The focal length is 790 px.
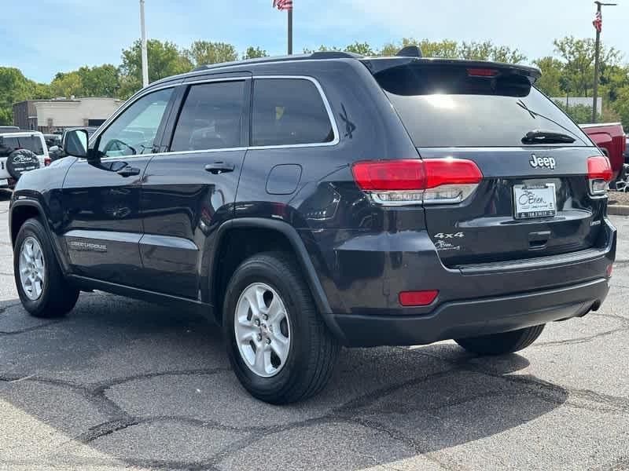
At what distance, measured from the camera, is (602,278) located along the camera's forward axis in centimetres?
436

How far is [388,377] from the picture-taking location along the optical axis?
4750 mm

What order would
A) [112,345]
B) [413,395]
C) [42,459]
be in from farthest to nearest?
[112,345], [413,395], [42,459]

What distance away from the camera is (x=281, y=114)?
438 cm

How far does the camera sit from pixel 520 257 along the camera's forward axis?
13.0 feet

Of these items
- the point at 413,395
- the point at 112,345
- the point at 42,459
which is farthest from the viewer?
the point at 112,345

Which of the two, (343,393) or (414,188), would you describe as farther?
(343,393)

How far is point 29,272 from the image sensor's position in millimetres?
6496

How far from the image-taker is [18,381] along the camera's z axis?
470 centimetres

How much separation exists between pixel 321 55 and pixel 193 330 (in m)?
2.55

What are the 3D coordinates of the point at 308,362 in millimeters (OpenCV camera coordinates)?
(-30, 639, 3990)

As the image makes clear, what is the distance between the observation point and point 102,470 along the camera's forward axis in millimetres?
3410

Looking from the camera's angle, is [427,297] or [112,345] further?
[112,345]

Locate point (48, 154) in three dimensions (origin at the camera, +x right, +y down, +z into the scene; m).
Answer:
(-7.18, -2.19, 21.38)

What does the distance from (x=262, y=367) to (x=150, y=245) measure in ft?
4.09

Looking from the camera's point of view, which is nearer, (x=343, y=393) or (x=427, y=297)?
(x=427, y=297)

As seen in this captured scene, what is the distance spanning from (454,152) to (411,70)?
542 millimetres

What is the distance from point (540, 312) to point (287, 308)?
4.20 ft

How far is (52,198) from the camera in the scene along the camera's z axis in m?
6.05

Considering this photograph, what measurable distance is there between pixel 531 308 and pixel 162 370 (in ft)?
7.50

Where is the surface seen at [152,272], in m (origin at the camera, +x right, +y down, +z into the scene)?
(-1.04, 0.24, 5.09)

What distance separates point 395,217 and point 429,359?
5.92 ft

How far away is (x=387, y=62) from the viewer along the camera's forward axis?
13.3 ft
